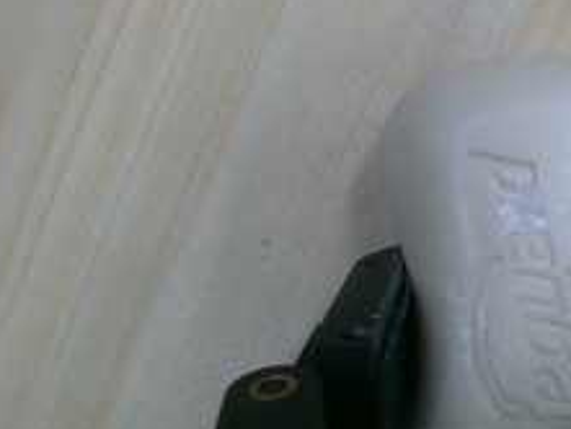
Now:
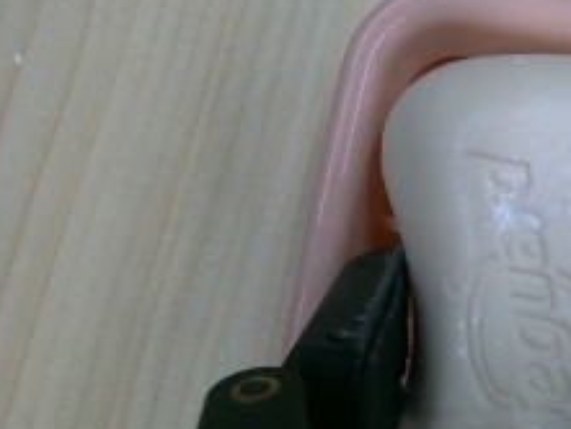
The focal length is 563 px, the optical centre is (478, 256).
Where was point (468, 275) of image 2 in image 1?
moved
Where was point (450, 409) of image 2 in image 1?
moved
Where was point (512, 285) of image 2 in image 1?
moved
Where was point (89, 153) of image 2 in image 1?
out of view
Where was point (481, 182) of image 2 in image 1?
moved
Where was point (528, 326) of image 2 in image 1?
moved
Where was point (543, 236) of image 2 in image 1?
moved
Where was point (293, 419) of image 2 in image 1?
on the gripper
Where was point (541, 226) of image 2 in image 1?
moved
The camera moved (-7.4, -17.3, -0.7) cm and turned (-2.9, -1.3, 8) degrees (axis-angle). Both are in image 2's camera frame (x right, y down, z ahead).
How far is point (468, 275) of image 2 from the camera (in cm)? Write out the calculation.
Same point in image 1: it moved, so can't triangulate
Depth ≈ 7.5 cm
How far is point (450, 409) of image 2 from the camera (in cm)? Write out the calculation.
Same point in image 1: it moved, so can't triangulate
Depth ≈ 7.4 cm
